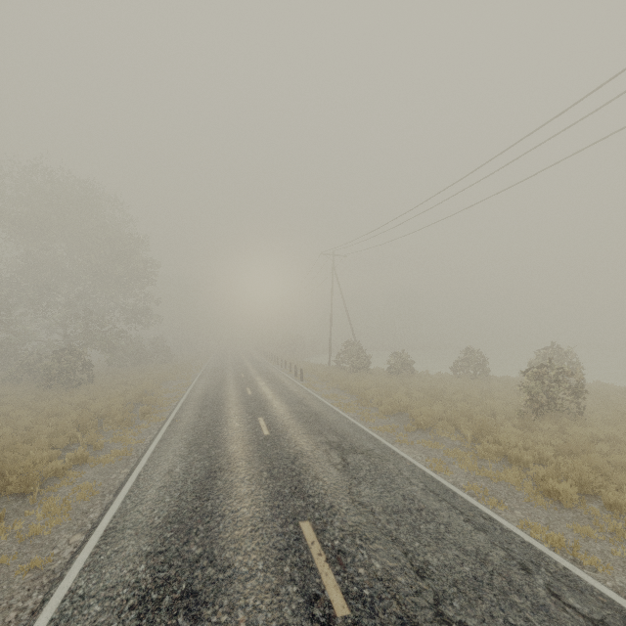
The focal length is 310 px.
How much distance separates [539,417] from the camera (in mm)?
12539

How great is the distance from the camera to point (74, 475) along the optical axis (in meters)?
8.38

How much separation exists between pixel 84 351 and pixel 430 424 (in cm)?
2340

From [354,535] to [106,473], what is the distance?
23.4ft

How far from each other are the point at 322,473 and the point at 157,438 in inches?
254

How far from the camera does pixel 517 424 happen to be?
12023 millimetres

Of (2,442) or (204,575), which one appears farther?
(2,442)

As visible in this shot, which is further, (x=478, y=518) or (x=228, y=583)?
(x=478, y=518)

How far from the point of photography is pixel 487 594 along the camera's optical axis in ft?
13.7

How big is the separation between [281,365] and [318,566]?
29475 millimetres

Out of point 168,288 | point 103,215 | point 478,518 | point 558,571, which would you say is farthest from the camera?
point 168,288

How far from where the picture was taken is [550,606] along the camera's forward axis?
13.1 feet

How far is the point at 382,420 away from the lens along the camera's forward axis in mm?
13281

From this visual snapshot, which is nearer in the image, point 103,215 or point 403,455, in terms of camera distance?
point 403,455

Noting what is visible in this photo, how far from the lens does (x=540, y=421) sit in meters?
11.5

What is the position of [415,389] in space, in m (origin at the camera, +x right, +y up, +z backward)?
(6.03, -4.53, -18.45)

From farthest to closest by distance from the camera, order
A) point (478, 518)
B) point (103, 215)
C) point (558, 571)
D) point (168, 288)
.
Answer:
1. point (168, 288)
2. point (103, 215)
3. point (478, 518)
4. point (558, 571)

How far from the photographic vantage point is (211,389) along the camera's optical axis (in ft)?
64.7

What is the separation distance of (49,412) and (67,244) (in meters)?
23.0

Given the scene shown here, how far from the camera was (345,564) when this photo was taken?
4676 millimetres
